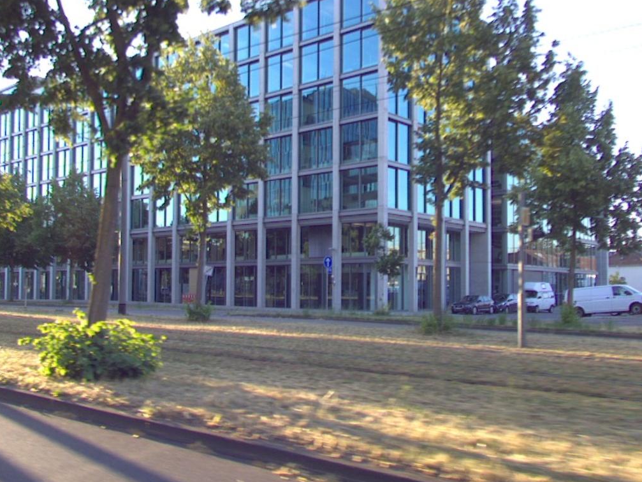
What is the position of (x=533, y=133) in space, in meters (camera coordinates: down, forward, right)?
(-2.65, 16.65, 5.40)

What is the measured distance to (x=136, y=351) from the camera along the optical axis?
9.07m

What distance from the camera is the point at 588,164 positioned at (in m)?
24.9

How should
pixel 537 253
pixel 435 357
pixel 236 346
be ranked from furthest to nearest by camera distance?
pixel 537 253 > pixel 236 346 > pixel 435 357

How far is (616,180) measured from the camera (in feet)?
84.3

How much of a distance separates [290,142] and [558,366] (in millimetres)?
43198

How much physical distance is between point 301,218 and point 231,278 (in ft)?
30.1

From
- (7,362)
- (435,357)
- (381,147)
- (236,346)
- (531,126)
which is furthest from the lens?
(381,147)

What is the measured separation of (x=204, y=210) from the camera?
78.4 feet

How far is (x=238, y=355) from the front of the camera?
11894 millimetres

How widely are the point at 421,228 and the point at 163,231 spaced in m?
25.2

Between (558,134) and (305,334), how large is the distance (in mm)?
8842

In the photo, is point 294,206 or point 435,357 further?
point 294,206

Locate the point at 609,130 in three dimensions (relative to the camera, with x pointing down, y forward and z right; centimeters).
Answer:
(-449, 2766, 1207)

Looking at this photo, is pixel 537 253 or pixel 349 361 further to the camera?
pixel 537 253

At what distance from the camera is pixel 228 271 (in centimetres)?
5566

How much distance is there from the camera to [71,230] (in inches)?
2035

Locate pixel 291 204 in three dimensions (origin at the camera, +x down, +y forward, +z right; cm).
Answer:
(-286, 5164, -248)

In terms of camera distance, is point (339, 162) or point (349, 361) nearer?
point (349, 361)

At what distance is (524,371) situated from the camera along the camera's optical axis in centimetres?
976

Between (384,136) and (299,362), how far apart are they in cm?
3769

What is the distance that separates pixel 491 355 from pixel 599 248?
16651 millimetres

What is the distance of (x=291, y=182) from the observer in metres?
51.9
